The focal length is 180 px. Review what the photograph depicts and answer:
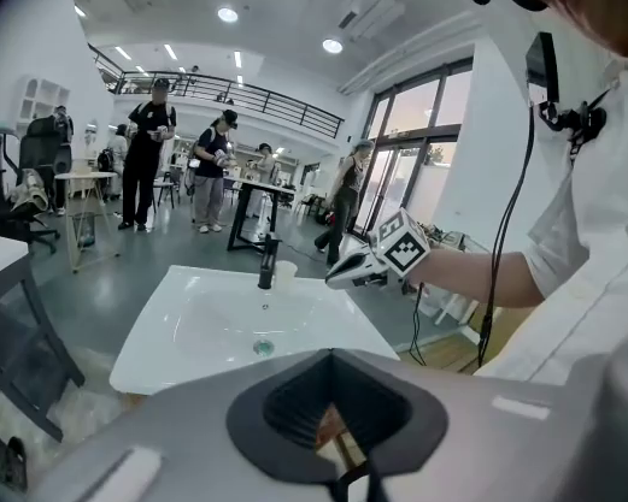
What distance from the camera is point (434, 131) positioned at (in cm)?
244.0

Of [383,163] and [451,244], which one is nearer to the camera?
[451,244]

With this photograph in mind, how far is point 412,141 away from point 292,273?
3762mm

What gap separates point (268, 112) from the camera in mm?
4094

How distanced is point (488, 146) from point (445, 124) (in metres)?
1.154

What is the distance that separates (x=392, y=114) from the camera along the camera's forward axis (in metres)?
3.496

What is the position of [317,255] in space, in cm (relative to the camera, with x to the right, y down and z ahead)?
(4.8, 6.5, 248.3)

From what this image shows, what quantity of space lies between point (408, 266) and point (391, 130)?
452.1 centimetres

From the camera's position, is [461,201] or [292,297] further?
[461,201]

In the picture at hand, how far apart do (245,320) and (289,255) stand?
6.025 feet

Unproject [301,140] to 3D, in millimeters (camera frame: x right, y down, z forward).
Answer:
(-373, -3014, 4576)

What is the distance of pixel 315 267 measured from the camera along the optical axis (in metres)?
2.130

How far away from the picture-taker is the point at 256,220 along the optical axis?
323.8cm

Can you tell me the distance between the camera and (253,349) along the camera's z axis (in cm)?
36.7

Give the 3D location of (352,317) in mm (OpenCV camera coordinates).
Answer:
(118, 208, 536)

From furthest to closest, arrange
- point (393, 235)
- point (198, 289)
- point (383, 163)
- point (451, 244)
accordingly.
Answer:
point (383, 163) → point (451, 244) → point (198, 289) → point (393, 235)

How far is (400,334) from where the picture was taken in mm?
1259

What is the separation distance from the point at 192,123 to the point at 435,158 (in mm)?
5513

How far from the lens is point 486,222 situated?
1.557m

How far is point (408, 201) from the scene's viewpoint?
117.72 inches

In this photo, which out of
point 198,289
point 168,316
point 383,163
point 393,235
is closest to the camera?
point 393,235

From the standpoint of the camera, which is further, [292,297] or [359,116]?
[359,116]

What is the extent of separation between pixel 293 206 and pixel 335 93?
3.543 meters
